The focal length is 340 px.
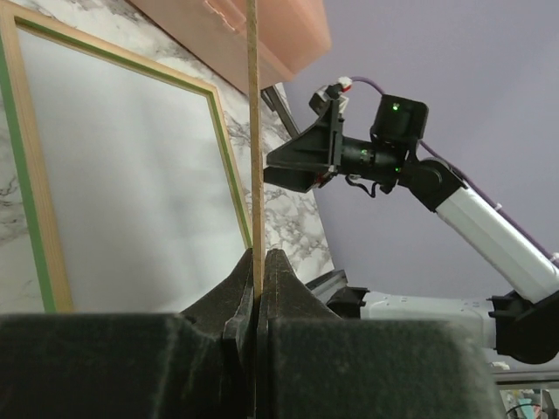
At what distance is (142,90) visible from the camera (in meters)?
0.49

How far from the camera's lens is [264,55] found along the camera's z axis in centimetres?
61.7

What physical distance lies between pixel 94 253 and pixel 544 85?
0.85 meters

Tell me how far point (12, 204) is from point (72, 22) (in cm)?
25.7

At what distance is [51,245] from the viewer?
0.33 metres

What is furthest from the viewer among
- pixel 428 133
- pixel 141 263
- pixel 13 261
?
pixel 428 133

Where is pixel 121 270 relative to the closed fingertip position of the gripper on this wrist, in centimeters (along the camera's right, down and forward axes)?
(-17.6, 4.6, 24.0)

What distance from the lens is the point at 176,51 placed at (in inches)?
23.07

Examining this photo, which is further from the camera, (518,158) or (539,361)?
(518,158)

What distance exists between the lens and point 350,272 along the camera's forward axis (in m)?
0.91

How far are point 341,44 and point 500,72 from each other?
374 mm

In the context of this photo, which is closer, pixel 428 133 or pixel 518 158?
pixel 518 158

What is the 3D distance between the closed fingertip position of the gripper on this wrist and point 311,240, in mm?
685

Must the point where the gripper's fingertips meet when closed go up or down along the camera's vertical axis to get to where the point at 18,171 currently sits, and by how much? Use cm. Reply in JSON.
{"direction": "up", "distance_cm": 5.9}

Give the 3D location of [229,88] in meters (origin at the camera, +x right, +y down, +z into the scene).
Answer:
(-0.108, -0.258, 0.702)

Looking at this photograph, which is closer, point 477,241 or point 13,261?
point 13,261

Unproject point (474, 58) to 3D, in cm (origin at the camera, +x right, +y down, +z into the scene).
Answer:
(41.9, -33.8, 73.4)

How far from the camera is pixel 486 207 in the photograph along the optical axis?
443mm

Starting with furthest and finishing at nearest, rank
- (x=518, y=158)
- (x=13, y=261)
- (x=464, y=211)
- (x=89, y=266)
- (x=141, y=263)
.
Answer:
(x=518, y=158)
(x=464, y=211)
(x=141, y=263)
(x=89, y=266)
(x=13, y=261)

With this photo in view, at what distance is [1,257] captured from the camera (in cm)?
29.5

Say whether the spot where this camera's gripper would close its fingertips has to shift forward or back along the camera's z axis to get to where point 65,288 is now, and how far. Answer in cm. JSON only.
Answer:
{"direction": "forward", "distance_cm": 17.0}

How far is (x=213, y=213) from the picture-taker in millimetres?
550

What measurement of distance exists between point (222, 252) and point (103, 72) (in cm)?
30.0

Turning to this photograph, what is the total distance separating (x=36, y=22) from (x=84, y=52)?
0.183 feet

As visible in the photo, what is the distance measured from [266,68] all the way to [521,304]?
571 mm

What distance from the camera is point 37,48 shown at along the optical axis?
1.226 feet

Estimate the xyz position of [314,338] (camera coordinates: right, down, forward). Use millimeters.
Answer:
(3, 12, 33)
